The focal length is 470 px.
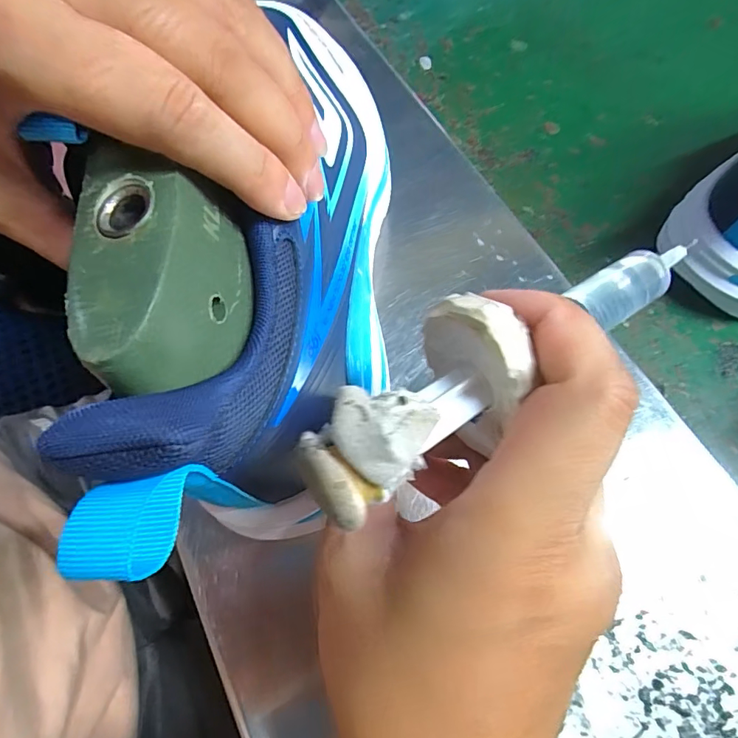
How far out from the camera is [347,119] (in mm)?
221

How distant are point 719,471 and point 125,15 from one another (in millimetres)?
275

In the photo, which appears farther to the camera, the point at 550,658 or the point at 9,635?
the point at 9,635

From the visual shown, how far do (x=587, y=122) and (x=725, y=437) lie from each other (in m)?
0.241

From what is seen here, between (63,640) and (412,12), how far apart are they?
57.4 centimetres

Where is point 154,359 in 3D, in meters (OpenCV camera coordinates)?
(-0.050, -0.002, 0.109)

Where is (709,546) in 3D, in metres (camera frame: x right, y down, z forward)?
(0.148, 0.077, 0.205)

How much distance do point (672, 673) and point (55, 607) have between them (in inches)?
12.35

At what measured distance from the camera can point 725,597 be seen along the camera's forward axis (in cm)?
19.7

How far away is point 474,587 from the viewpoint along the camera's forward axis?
0.320 ft

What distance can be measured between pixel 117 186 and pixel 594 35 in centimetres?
43.8

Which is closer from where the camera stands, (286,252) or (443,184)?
(286,252)

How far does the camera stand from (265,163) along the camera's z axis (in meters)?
0.128

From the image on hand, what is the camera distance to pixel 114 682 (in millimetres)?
286

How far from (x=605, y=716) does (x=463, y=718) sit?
11.9 centimetres

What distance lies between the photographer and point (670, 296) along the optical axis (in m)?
0.288

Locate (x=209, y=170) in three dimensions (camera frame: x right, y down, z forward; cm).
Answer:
(-4.1, -5.1, 12.2)

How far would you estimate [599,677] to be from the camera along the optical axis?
18.5cm

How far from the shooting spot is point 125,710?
0.285 metres

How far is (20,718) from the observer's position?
0.230 metres

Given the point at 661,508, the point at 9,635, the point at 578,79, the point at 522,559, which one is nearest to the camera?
the point at 522,559

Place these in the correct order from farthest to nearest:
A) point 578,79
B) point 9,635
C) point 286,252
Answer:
point 578,79 → point 9,635 → point 286,252

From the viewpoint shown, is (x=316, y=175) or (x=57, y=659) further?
(x=57, y=659)
